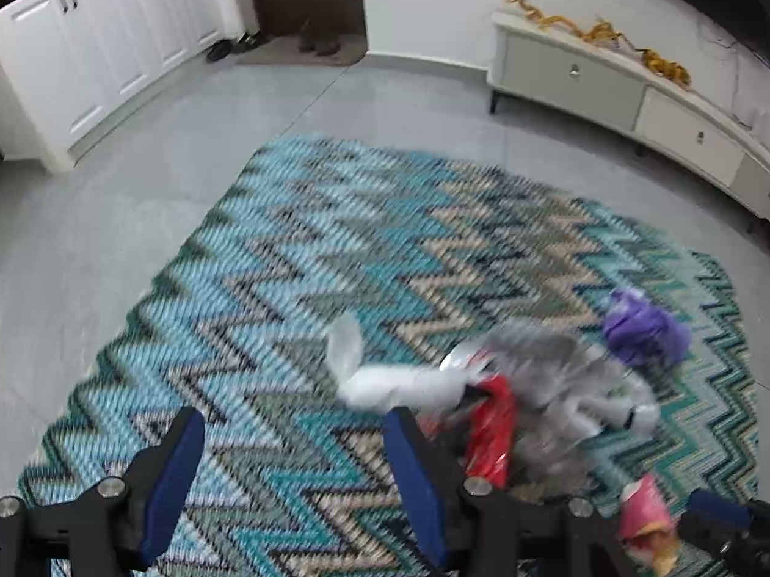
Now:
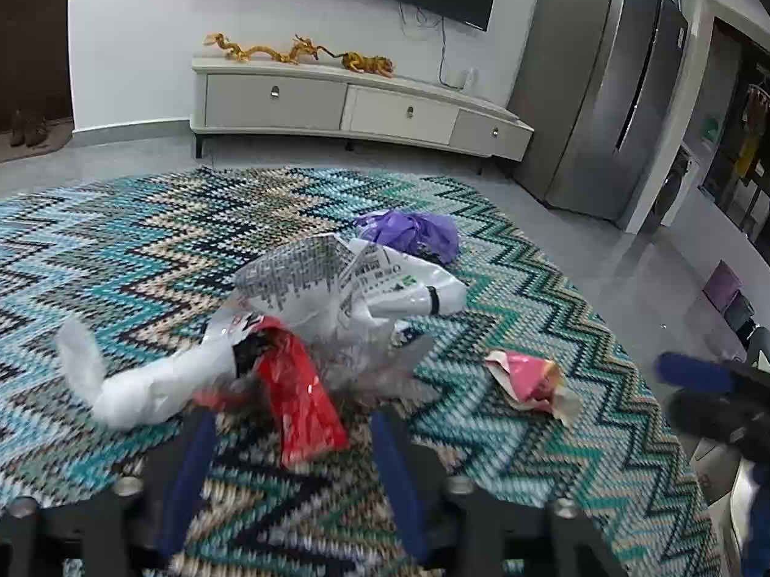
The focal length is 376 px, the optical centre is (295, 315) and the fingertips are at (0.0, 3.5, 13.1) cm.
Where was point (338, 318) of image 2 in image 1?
[553, 398]
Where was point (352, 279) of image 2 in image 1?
[576, 377]
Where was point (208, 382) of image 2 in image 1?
[435, 404]
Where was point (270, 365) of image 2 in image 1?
[484, 413]
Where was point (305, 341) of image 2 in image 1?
[521, 402]
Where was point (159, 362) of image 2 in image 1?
[405, 368]
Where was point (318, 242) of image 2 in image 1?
[566, 335]
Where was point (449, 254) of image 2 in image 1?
[675, 358]
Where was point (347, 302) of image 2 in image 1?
[564, 393]
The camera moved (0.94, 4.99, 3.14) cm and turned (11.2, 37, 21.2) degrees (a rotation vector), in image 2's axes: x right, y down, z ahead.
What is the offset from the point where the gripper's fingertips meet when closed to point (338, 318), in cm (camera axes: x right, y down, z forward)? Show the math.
Same point in image 1: (553, 398)
Lens distortion: too large to triangulate
Depth by eye ≈ 17.4 cm
Right of the camera = (x - centre x) · depth / focal length = (338 - 295) · 17.4 / 376 = 2.0 cm
Down from the camera = (y - centre y) · depth / focal length = (318 - 315) · 17.4 / 376 = 0.1 cm
From the fingertips = (right, down, depth) - fingertips = (2.0, 0.1, 17.4) - (0.0, 3.5, 13.1) = (2.0, -3.4, 4.3) cm
Between the fingers? no
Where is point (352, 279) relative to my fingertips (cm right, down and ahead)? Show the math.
Same point in image 1: (576, 377)
Lens distortion: too large to triangulate
Depth by eye ≈ 17.3 cm
Right of the camera = (x - centre x) · depth / focal length = (352 - 295) · 17.3 / 376 = 2.6 cm
Down from the camera = (y - centre y) · depth / focal length = (279 - 315) · 17.3 / 376 = -1.7 cm
From the fingertips = (right, down, depth) - fingertips = (2.6, -1.7, 17.3) - (0.0, 3.5, 13.1) = (2.6, -5.2, 4.2) cm
Between the fingers? no
